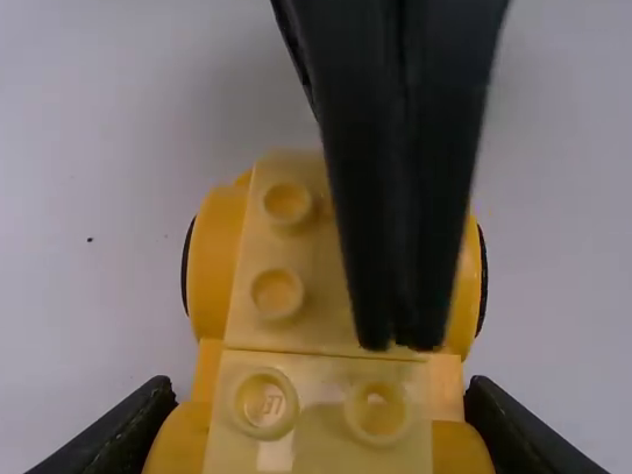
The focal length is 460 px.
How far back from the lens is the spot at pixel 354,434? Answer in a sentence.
It's 6.5 cm away.

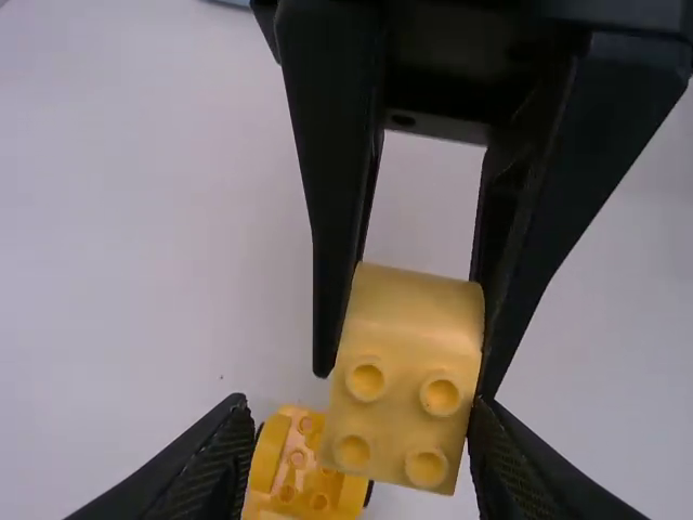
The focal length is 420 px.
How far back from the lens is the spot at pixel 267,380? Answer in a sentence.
It's 24.1 cm away.

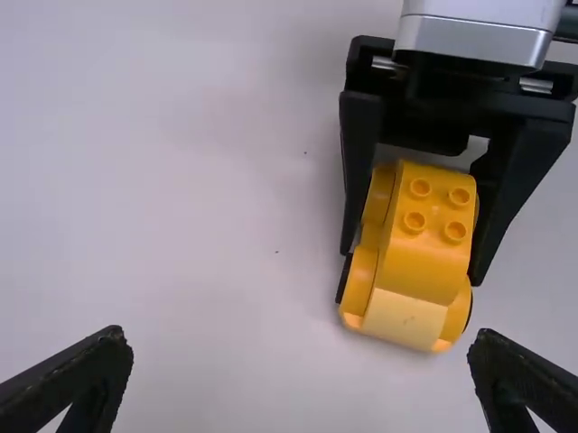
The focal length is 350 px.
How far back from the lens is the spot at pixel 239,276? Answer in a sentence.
It's 19.6 cm away.

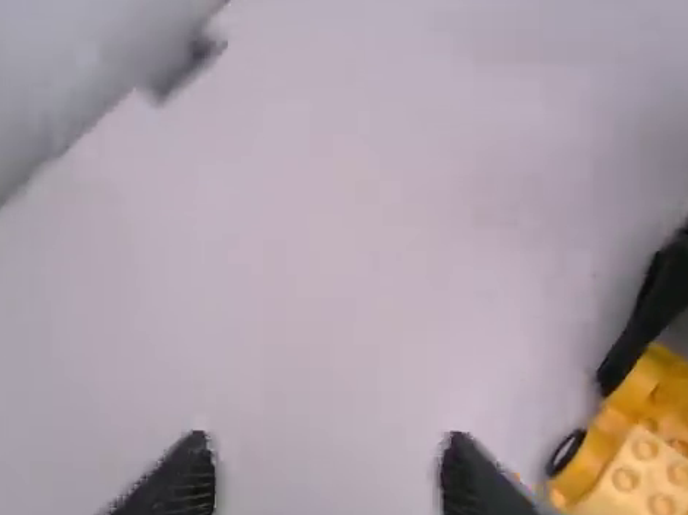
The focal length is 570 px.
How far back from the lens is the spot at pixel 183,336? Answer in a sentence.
It's 32.1 cm away.

